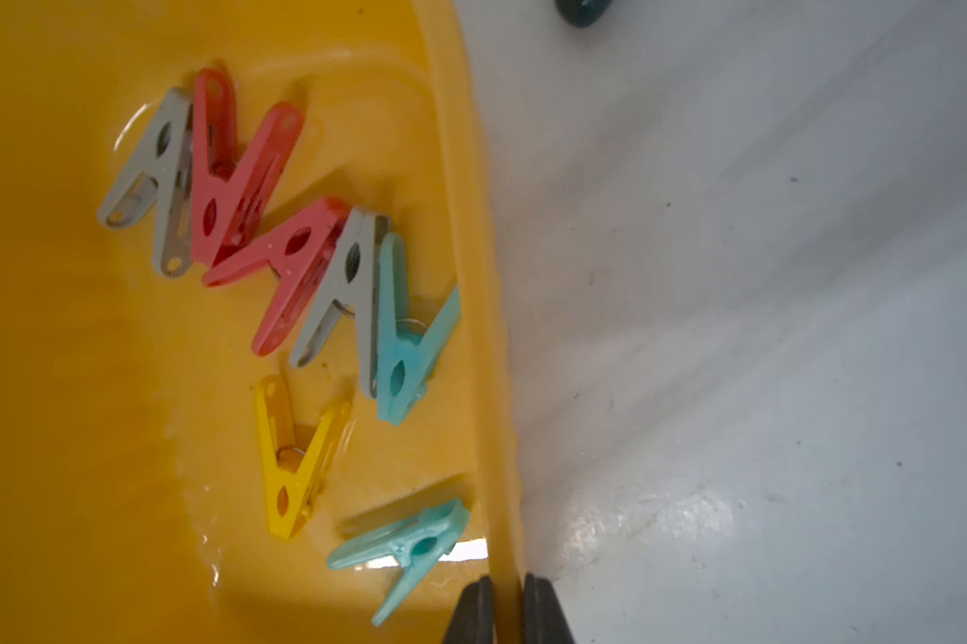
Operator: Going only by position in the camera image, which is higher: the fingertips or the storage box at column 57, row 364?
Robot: the storage box at column 57, row 364
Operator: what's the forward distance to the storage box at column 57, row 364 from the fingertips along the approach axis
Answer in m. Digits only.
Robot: 0.073
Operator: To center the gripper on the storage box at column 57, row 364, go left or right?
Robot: left
